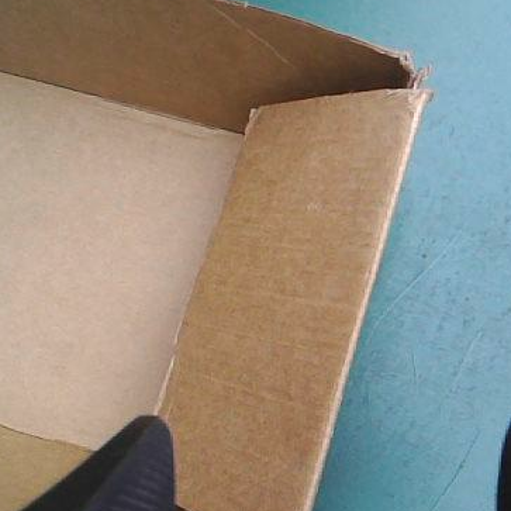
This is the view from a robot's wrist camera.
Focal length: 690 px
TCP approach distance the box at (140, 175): 25.9 cm
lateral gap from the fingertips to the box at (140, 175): 10.0 cm left
